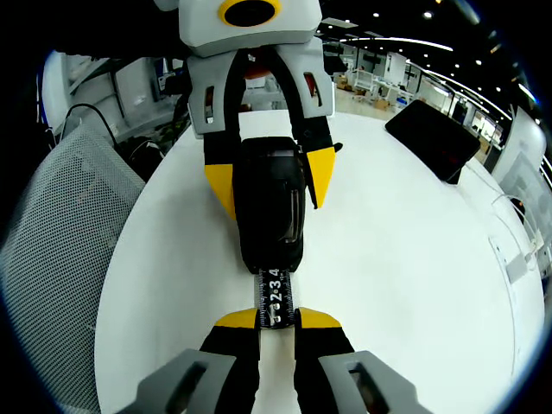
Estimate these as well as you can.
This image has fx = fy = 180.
distance from camera to the blade at (274, 298)?
The blade at (274, 298) sits about 11.6 cm away.
Between the case at (270, 204) and the blade at (274, 298), what's the distance?
Approximately 6.7 cm.
I want to know how far point (391, 165) is from point (419, 194).
Approximately 7.6 cm.
How far back from the lens is the case at (270, 204)?
Depth: 10.3 cm.
Point (376, 340) vs point (377, 261): is the first one nearer the camera?
Yep
Please compare point (391, 165) and point (363, 130) and say which is nearer to the camera.
Point (391, 165) sits closer.
